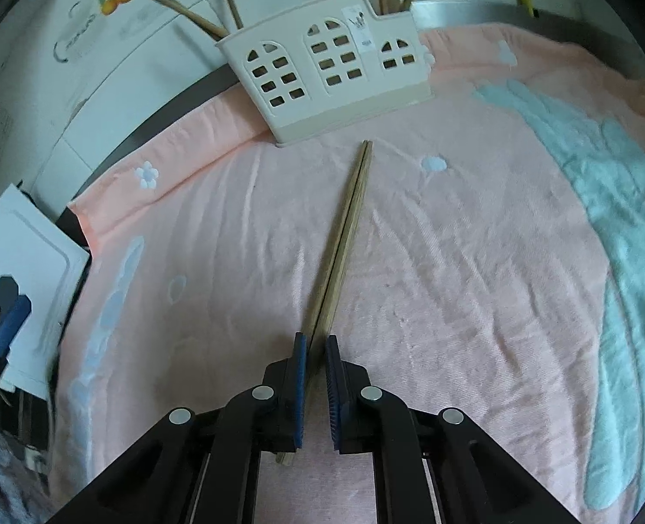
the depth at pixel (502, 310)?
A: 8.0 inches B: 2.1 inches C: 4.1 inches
C
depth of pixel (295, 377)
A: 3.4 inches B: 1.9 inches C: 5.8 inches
A
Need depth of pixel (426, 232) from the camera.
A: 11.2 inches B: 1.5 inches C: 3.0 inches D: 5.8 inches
D
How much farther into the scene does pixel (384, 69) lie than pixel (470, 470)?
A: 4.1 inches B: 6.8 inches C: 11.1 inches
B
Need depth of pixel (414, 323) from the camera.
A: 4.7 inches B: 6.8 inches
A
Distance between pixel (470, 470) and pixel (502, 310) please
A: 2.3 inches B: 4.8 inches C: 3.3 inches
C
